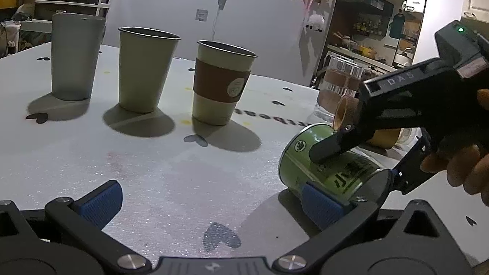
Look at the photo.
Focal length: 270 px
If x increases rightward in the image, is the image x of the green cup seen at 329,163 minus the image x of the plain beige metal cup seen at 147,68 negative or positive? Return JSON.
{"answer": "positive"}
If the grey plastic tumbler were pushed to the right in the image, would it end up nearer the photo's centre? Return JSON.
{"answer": "yes"}
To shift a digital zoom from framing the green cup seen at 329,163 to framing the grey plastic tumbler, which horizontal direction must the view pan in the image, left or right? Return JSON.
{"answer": "left"}
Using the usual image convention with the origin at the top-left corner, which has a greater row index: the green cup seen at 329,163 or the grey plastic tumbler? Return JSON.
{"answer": "the green cup"}
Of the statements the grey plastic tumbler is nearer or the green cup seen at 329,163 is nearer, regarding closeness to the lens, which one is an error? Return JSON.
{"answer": "the grey plastic tumbler is nearer"}
